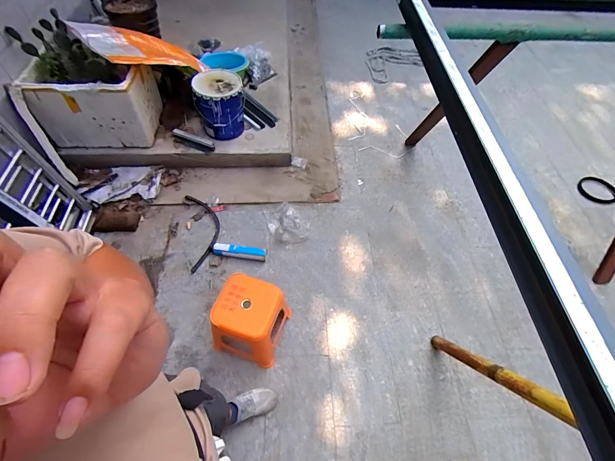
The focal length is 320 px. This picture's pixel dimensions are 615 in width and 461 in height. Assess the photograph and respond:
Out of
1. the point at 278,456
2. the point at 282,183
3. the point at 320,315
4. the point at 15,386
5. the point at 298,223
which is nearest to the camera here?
the point at 15,386

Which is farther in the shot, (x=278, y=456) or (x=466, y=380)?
(x=466, y=380)

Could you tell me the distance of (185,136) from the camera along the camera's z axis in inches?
82.97

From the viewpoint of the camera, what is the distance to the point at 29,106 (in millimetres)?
1903

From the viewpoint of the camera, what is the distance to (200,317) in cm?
164.1

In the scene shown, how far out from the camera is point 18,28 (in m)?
1.817

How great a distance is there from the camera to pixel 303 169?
2.211m

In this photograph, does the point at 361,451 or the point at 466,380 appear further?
the point at 466,380

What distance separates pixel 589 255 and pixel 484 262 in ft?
1.846

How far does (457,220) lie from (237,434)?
1708 millimetres

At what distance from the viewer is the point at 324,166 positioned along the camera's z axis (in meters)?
2.229

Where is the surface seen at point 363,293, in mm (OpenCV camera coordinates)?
(301, 339, 1733)

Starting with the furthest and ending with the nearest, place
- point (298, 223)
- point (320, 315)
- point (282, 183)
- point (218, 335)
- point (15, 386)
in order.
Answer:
point (282, 183) > point (298, 223) > point (320, 315) > point (218, 335) > point (15, 386)

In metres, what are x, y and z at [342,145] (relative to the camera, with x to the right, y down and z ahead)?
(0.253, -0.622, 2.341)

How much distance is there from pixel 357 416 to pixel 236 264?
37.90 inches

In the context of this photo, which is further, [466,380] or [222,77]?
[222,77]

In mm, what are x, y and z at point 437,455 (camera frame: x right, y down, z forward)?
(545, 942, 1345)

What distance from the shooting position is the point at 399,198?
215.5cm

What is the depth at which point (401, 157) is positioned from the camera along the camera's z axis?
2.356 metres

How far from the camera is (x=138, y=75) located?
1.890 m

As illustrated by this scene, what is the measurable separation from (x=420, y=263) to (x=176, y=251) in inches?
55.52

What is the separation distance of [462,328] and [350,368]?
625 mm

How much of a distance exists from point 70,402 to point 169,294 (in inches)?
67.63
